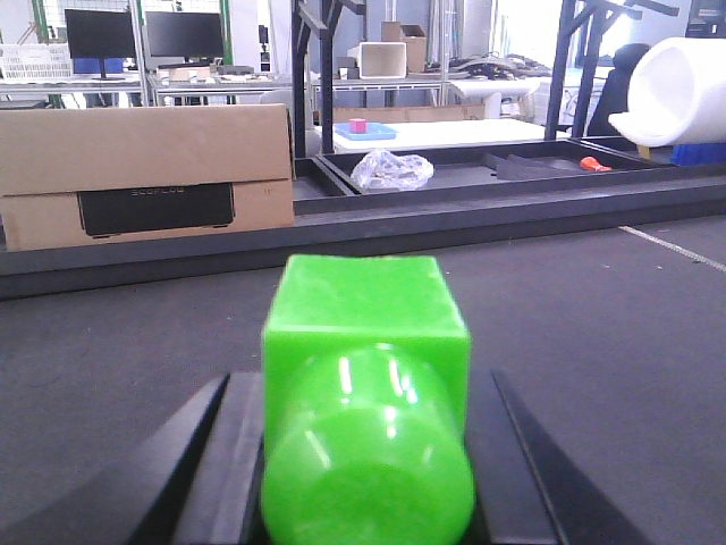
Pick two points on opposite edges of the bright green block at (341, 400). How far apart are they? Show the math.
True size ≈ 3.3 cm
Edges: (266, 400), (465, 400)
Apparent size = 465 - 266 = 199 px
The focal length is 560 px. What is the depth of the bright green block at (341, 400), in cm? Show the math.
Distance = focal length × true size / apparent size = 560 × 3.3 / 199 = 9.3 cm
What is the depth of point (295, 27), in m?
1.82
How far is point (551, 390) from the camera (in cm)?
69.1
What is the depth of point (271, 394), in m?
0.09
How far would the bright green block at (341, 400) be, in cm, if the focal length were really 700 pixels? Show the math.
Distance = focal length × true size / apparent size = 700 × 3.3 / 199 = 11.6 cm
